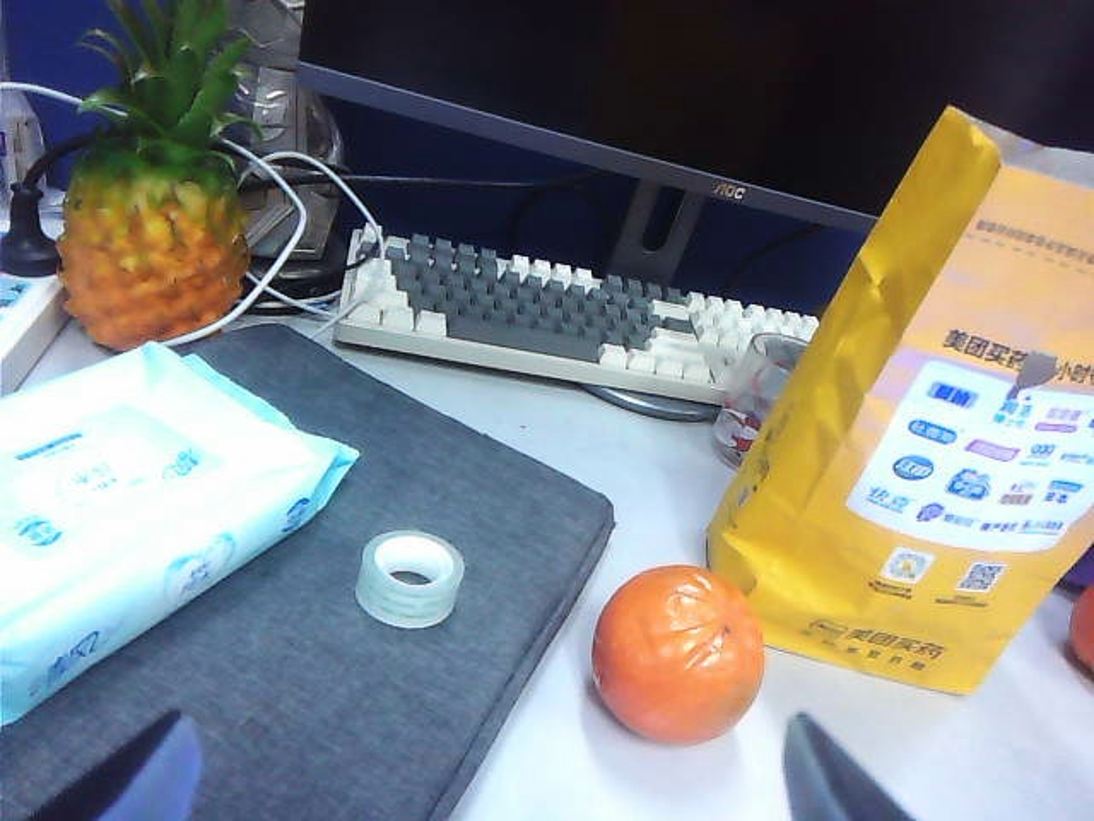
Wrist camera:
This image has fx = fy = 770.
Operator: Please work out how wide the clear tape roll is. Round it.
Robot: 4 centimeters
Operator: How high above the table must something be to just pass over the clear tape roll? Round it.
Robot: 4 centimeters
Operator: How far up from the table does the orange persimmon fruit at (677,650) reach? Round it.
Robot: 7 centimeters
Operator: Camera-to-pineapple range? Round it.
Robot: 45 centimeters
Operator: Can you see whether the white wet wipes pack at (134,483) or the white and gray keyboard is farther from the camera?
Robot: the white and gray keyboard
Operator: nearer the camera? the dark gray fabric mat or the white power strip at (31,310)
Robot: the dark gray fabric mat
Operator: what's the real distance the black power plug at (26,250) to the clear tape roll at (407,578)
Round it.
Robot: 32 centimeters
